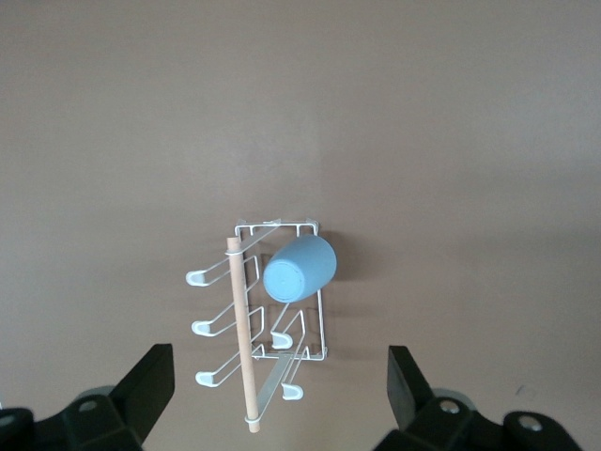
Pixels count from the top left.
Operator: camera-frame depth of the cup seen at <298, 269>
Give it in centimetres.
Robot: 41.7
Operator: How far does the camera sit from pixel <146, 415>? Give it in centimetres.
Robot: 12.6
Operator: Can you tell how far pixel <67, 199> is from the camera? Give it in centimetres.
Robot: 66.0
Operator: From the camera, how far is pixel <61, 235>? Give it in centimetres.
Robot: 67.8
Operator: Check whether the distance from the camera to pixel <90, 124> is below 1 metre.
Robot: yes
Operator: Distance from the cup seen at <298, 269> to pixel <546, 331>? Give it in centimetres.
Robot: 38.6
